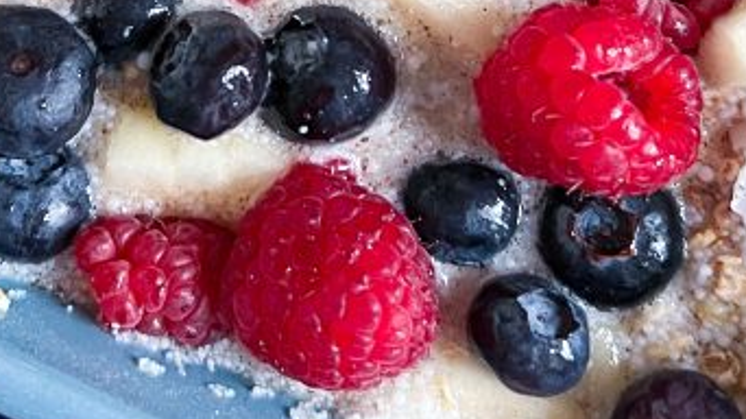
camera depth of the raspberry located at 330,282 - 303mm
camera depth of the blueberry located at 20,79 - 310mm
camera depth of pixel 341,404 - 318mm
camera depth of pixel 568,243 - 317mm
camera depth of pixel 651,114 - 310mm
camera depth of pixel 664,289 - 321mm
